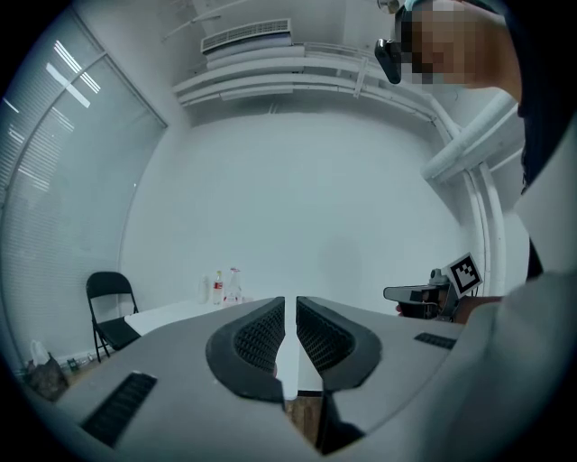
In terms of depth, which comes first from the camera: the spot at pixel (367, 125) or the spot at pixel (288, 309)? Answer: The spot at pixel (288, 309).
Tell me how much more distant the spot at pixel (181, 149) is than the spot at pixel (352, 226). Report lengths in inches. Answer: 14.1 in.
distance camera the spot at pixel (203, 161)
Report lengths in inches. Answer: 47.2 in.
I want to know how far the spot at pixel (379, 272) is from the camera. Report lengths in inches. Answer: 33.6 in.
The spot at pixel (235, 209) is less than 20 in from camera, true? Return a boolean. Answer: False
